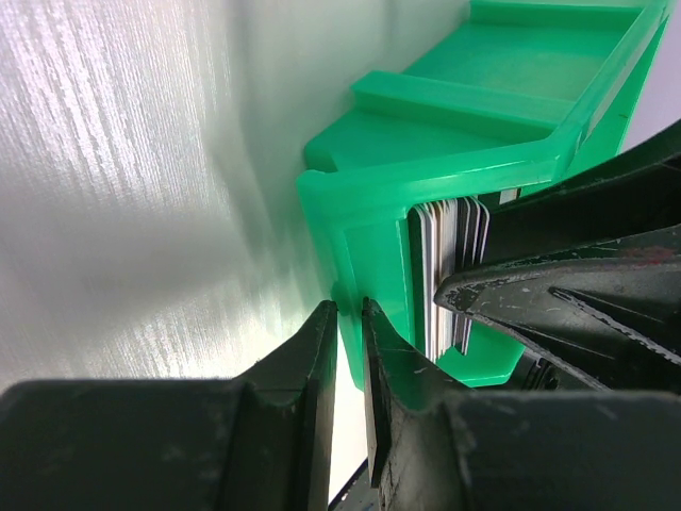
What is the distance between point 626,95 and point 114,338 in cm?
24.0

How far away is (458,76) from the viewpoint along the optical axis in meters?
0.156

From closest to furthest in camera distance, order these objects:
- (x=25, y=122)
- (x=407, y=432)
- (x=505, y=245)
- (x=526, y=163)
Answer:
1. (x=407, y=432)
2. (x=25, y=122)
3. (x=526, y=163)
4. (x=505, y=245)

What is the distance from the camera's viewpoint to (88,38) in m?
0.082

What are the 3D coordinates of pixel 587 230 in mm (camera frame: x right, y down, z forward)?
(86, -9, 146)

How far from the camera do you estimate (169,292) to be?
120 millimetres

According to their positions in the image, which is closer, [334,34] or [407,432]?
[407,432]

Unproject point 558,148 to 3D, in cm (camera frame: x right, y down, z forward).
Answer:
(5.3, -2.7, 10.3)

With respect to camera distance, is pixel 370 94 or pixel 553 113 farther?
pixel 370 94

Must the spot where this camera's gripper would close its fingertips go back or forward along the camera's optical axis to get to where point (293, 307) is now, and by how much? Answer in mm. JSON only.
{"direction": "forward", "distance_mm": 22}

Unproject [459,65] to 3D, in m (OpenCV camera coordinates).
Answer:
(0.044, -0.075, 0.162)

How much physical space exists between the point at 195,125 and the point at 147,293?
47 millimetres

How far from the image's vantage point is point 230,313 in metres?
0.143

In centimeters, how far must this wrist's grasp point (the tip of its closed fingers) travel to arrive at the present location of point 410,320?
2.4

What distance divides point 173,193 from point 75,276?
0.031 metres

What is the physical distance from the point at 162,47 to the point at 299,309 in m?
0.110

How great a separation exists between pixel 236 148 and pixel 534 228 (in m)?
0.106

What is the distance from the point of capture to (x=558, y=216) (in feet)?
0.477

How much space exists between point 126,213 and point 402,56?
0.409ft

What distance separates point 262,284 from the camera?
151mm

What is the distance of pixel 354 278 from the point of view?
0.133 metres

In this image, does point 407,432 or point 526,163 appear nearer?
point 407,432

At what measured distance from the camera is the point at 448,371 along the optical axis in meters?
0.181

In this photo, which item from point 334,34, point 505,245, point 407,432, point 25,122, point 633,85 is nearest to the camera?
point 407,432

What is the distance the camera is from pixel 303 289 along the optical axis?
0.569 ft

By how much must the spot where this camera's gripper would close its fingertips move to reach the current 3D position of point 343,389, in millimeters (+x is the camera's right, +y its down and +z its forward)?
(-3, 58, 92)

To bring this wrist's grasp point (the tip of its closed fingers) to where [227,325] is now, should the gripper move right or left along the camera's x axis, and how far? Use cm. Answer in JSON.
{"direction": "left", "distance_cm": 4.2}
